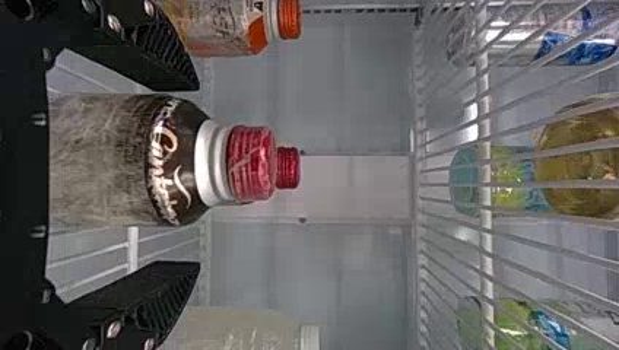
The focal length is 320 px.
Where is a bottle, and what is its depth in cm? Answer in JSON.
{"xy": [149, 164], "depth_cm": 13.3}
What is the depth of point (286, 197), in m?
0.429
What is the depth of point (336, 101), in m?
0.433
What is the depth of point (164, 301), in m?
0.139
